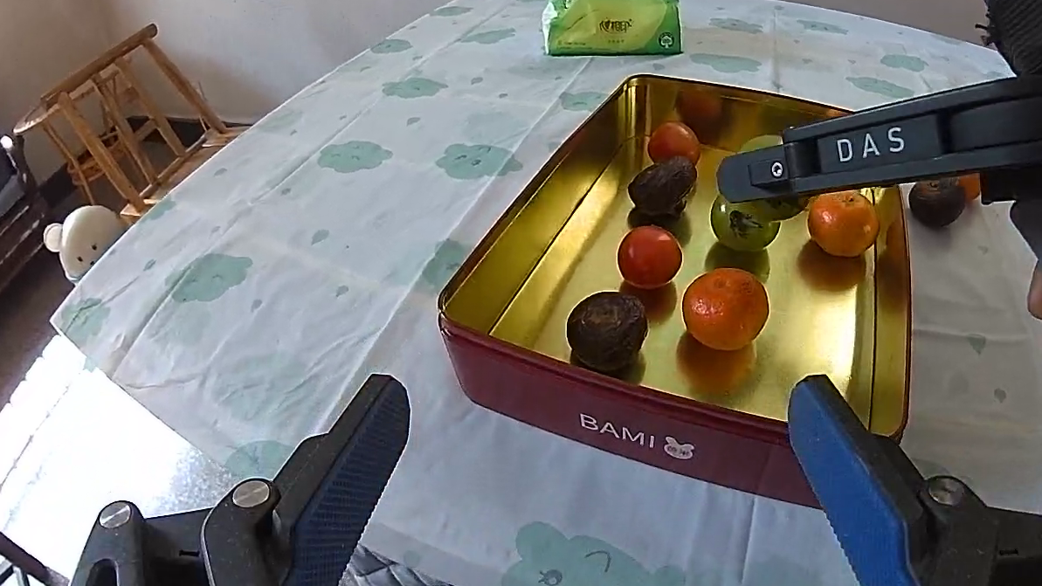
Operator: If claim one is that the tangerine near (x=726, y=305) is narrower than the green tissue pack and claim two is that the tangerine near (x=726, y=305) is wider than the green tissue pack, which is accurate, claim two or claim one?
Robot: Claim one
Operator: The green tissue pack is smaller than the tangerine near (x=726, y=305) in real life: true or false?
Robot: False
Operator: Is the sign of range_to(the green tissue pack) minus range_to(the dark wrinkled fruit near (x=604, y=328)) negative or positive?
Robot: Positive
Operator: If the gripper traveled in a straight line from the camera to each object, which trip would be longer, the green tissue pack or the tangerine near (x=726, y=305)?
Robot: The green tissue pack
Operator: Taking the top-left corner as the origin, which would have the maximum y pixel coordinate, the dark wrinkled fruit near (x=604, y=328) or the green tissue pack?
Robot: The dark wrinkled fruit
